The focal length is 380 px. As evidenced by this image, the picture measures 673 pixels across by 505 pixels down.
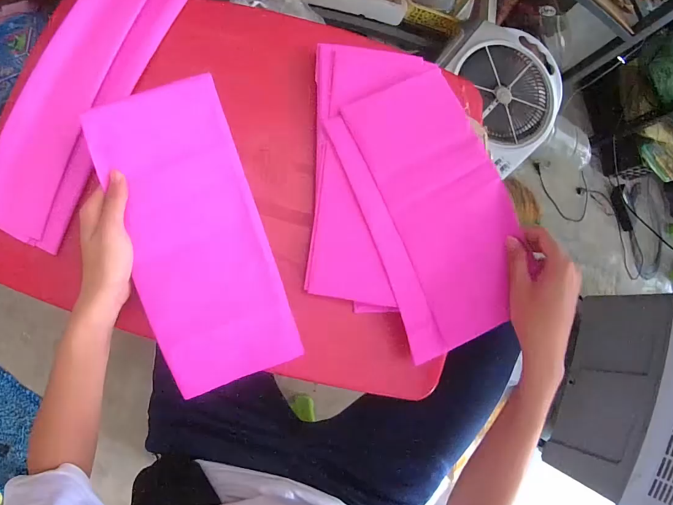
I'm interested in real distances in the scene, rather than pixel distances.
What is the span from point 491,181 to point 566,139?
1002 millimetres

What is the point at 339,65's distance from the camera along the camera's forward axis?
0.400 metres

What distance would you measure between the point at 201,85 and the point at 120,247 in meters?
0.179

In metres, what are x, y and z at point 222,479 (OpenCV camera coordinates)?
(-0.132, 0.300, 0.416)

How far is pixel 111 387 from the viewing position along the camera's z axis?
770 mm

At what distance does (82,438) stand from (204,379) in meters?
0.152

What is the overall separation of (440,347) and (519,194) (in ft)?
2.698

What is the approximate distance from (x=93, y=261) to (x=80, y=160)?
0.145 meters

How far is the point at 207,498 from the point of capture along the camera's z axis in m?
0.406

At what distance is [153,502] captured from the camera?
15.67 inches

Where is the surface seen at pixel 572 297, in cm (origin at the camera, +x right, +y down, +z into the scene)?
(23.8, 4.1, 31.9)

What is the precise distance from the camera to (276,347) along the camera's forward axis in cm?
37.4

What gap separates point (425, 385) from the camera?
16.80 inches

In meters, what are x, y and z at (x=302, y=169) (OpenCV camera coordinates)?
(-0.037, -0.098, 0.438)

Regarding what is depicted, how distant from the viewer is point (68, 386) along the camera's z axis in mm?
277

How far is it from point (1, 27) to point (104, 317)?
33.52 inches

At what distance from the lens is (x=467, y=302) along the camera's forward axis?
0.390 metres

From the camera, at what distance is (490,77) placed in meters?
0.855
